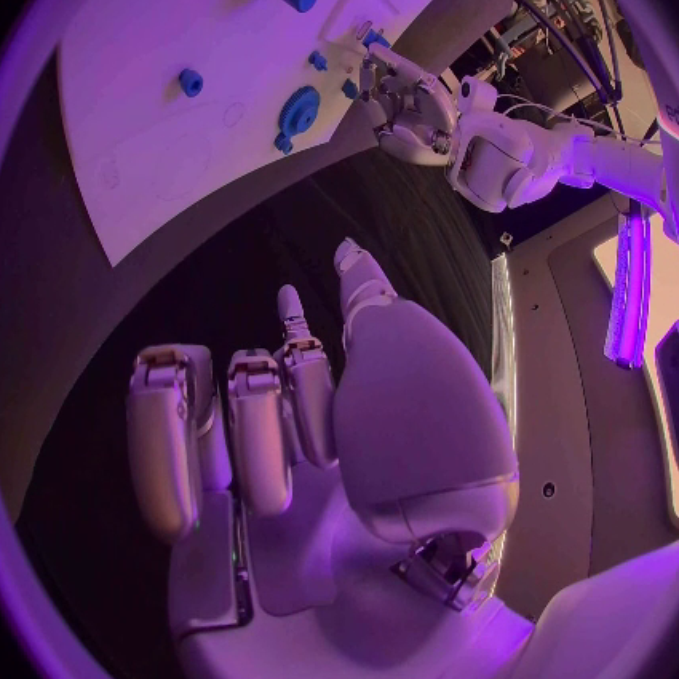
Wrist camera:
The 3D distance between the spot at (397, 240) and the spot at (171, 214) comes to 1097 millimeters.
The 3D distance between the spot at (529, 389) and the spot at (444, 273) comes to 938 millimeters.
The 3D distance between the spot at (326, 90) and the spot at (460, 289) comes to 1627 millimeters.
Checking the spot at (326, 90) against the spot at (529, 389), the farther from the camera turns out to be the spot at (529, 389).
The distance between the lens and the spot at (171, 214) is 177 millimeters.
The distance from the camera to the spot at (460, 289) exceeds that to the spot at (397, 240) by 418 millimeters.
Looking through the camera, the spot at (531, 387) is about 1171 millimeters away.
